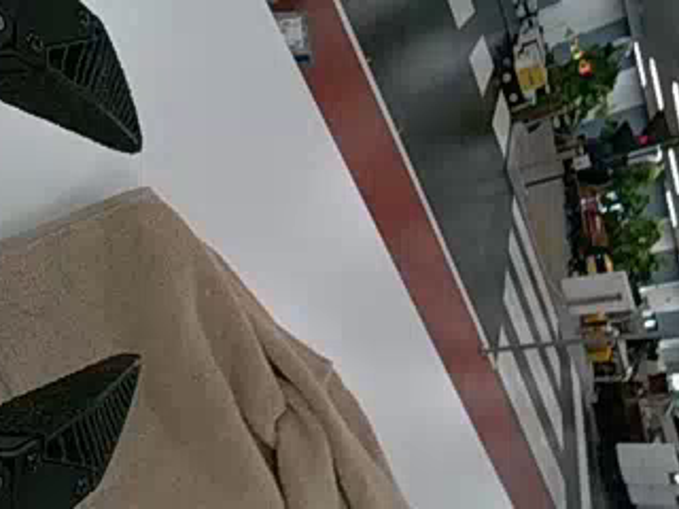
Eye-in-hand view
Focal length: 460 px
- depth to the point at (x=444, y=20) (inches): 213
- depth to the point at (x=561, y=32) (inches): 518
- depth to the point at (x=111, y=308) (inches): 11
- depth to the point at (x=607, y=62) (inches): 331
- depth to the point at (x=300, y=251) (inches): 19
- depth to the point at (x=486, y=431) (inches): 132
